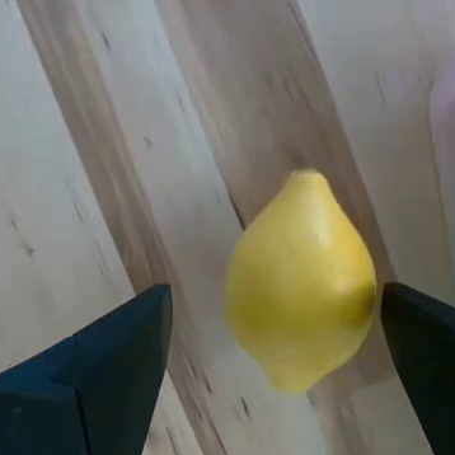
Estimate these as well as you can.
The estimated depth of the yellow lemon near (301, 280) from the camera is eleven centimetres.
